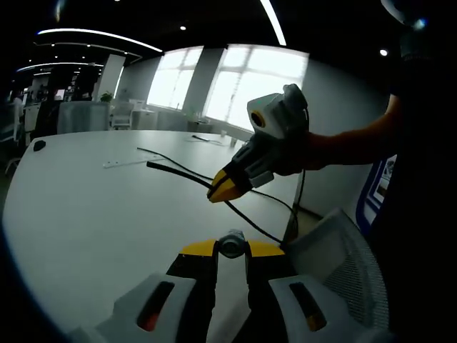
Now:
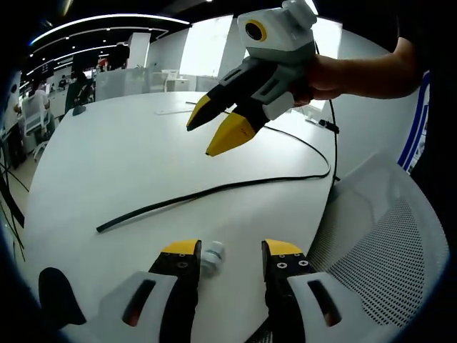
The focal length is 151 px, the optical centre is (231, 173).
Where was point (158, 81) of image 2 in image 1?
[124, 112]
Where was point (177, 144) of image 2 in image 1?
[111, 215]
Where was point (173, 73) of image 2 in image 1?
[139, 103]
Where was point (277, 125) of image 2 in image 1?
hidden
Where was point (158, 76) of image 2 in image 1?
[125, 107]
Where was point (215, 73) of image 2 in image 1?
[179, 106]
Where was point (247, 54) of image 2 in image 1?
[212, 88]
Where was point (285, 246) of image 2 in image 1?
on the gripper
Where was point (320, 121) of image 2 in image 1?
hidden
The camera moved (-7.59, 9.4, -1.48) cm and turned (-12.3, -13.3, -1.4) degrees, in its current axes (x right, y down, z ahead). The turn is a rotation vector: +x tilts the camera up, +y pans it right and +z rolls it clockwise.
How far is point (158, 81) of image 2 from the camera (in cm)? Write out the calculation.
In image 1: (124, 112)
Lens distortion: too large to triangulate
Depth by eye ~ 276.8 cm
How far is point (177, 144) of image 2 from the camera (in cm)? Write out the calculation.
In image 1: (111, 215)
Lens distortion: too large to triangulate
Depth by eye ~ 33.1 cm
